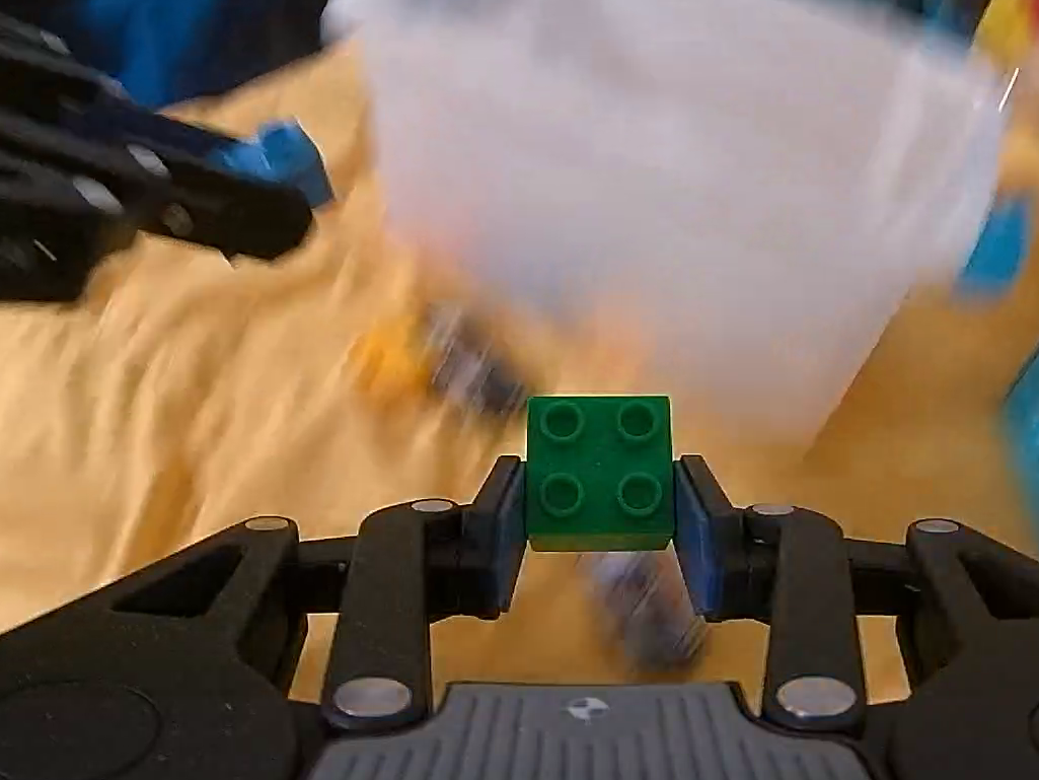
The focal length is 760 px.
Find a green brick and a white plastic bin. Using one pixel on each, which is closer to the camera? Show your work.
Green brick: at (599, 462), depth ≈ 13.8 cm
White plastic bin: at (707, 150), depth ≈ 23.3 cm
Depths: 13.8 < 23.3
Closer to the camera: green brick
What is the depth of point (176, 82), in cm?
61.3
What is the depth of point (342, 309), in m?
0.342
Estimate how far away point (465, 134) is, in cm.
30.2
